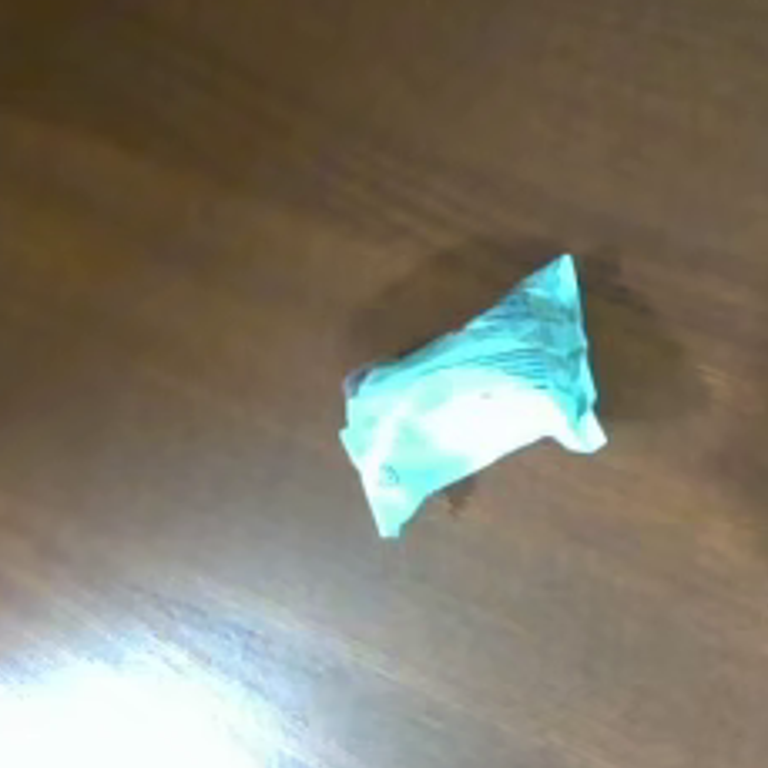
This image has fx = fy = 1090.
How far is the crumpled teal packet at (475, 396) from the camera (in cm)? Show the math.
Physical size ≈ 10.8 cm
Edges: (348, 452), (588, 348)
Size in the image = √((588 − 348)² + (452 − 348)²) = 262 px
Depth = focal length × physical size ÷ size in the image = 1090 × 10.8 ÷ 262 = 44.9 cm
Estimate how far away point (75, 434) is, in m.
0.538
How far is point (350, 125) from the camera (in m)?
0.512
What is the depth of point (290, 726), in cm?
48.1
